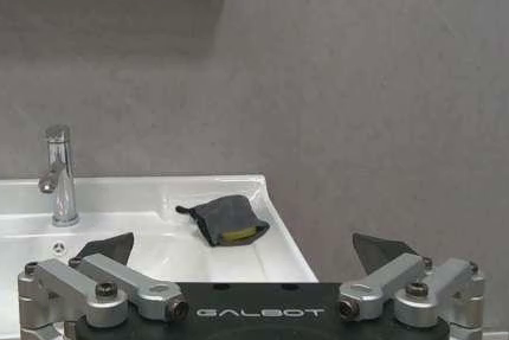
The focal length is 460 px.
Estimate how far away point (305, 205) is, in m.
1.006
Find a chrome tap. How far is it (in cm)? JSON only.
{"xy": [57, 135], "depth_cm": 82.5}
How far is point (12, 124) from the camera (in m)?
0.904
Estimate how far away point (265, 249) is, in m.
0.759
